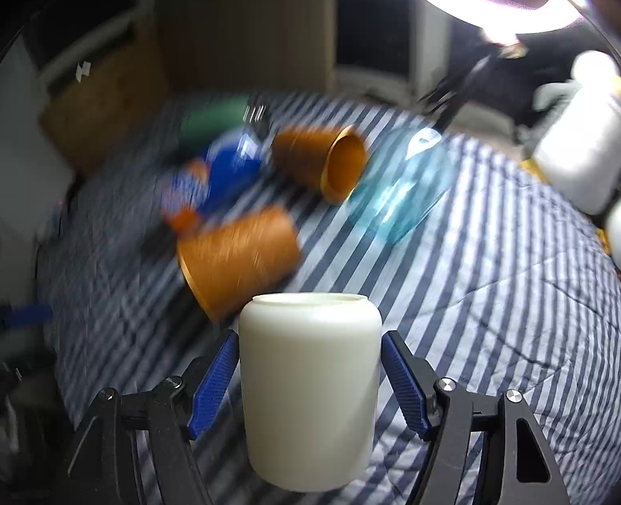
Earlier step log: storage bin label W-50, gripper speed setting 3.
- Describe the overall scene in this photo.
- A gripper with blue-padded fingers holds a cream-coloured container above a surface covered in striped cloth. Two orange cups, a clear bluish container, a blue and orange bottle and a green object lie on the cloth. A bright lamp shines at the top right, and the room behind is dim.
- So is point 176,156 further from the camera than 80 cm, would you say? Write 1 for yes and 0 for no.
- 0
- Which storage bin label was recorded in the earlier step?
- The recorded storage bin label was W-50.
- camera to point 370,79 longer than camera to the cream white cup located at 309,387? Write 1 for yes and 0 for no.
- 1
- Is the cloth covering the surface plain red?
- No, it is striped.
- How far is it from point 349,402 over to the cream white cup located at 309,387?
- Going straight from point 349,402 to the cream white cup located at 309,387 covers 2 cm.
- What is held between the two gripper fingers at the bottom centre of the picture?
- It is a smooth, cream-white cup or jar-like container.
